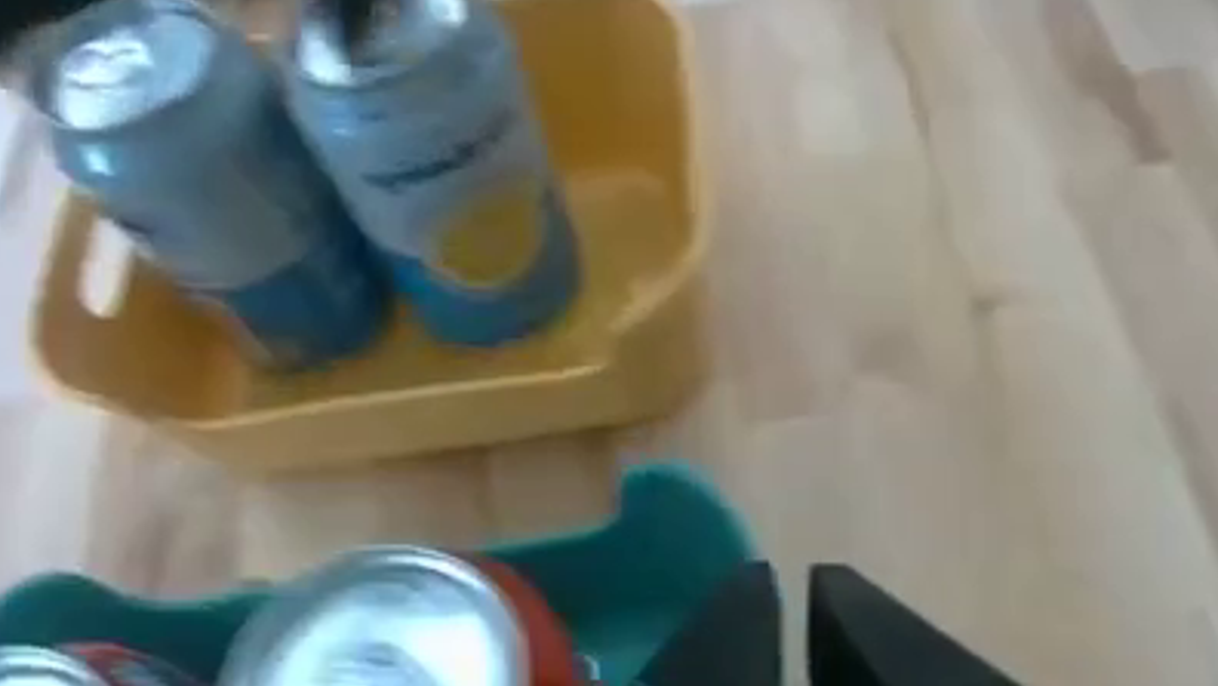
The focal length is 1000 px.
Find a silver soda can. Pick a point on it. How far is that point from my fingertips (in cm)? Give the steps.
Where the fingertips would meet: at (796, 607), depth ≈ 11.0 cm
Silver soda can: at (410, 103), depth ≈ 26.2 cm
Forward = object depth - fingertip depth = 26.2 - 11.0 = 15.2 cm
Right of the fingertips ≈ -8.7 cm
Down from the fingertips ≈ -10.6 cm
Total distance = √(forward² + right² + down²) = √(15.2² + (-8.7)² + (-10.6)²) = 20.5 cm
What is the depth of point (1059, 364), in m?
0.337
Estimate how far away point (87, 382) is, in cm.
29.5
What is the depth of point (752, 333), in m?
0.357
